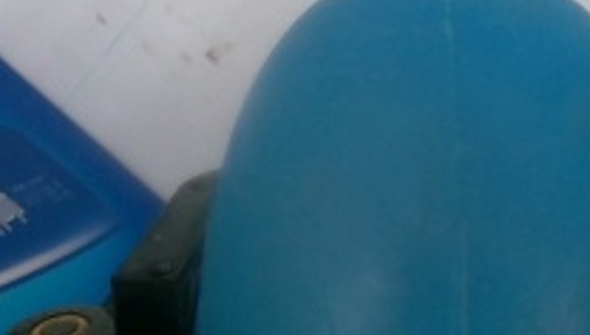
The point at 503,290 lies at roughly 6.4 centimetres from the camera.
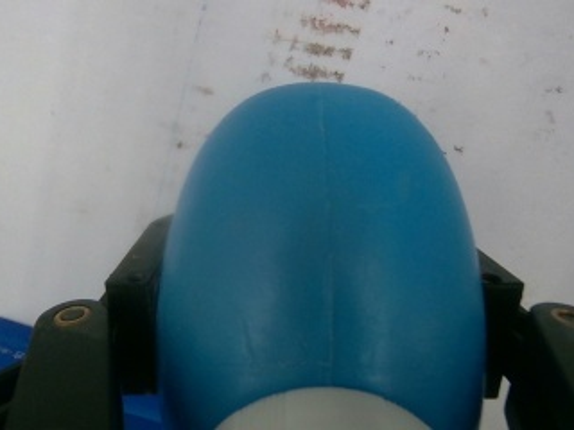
The point at 217,156 lies at roughly 8.1 centimetres from the camera.
